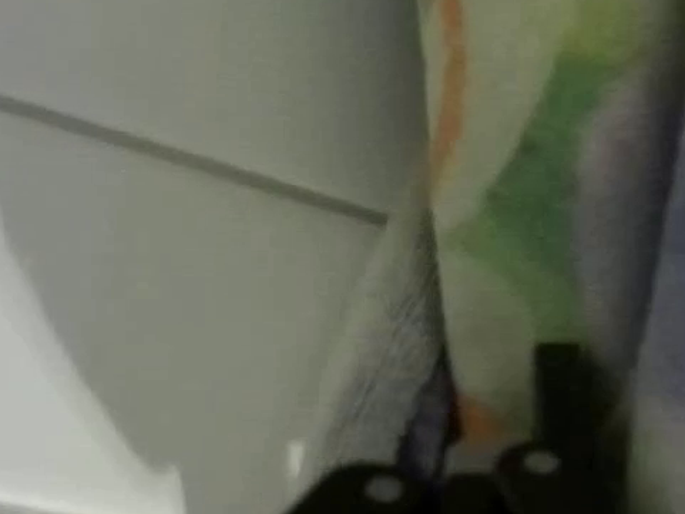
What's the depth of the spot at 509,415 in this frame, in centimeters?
Close to 15.6 cm.
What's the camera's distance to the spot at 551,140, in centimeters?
Roughly 15.2 cm from the viewpoint.
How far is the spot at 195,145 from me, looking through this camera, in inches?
About 8.7 in from the camera.
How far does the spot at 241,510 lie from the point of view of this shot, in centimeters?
Its depth is about 19.9 cm.
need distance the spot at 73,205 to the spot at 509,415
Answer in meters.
Roughly 0.099 m in a straight line.
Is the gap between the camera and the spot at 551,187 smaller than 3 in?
No.
